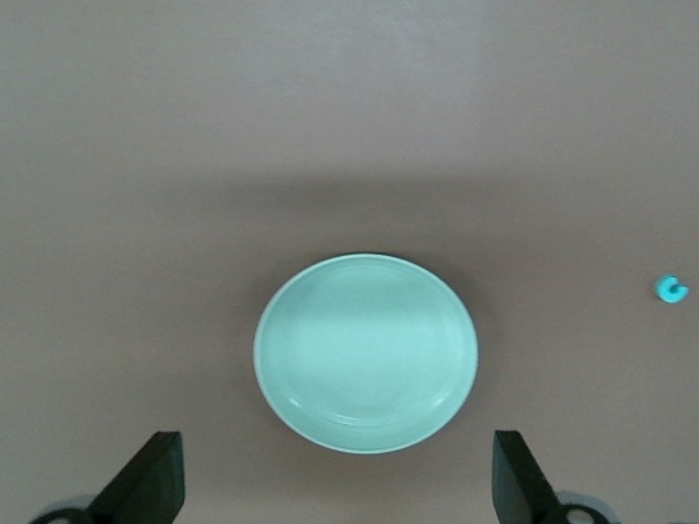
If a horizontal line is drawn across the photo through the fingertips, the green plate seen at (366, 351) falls above it.
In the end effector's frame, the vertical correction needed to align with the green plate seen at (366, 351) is 7 centimeters down.
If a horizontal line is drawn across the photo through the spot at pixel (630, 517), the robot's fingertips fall above it.
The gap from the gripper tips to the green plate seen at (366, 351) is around 33 centimeters.
